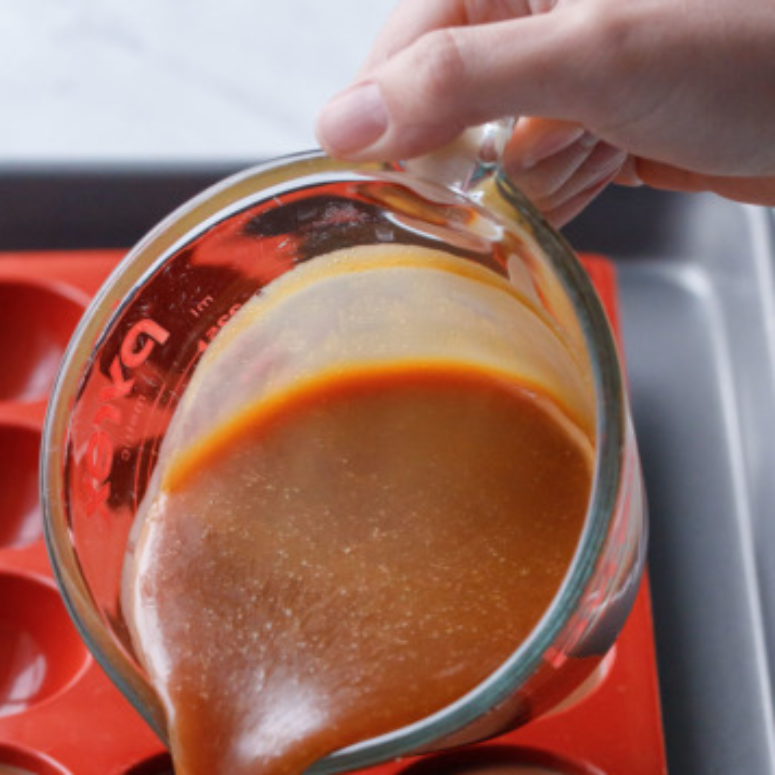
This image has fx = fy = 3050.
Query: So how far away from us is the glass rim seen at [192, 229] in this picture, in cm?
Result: The depth is 65.0 cm.
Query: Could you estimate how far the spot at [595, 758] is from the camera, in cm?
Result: Maybe 71.3 cm.
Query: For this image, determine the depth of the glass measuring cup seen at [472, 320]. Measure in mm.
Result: It's about 658 mm away.
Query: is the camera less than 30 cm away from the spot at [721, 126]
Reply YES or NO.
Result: NO
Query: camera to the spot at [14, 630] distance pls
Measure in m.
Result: That's 0.781 m.
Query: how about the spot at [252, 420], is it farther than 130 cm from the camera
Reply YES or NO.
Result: NO
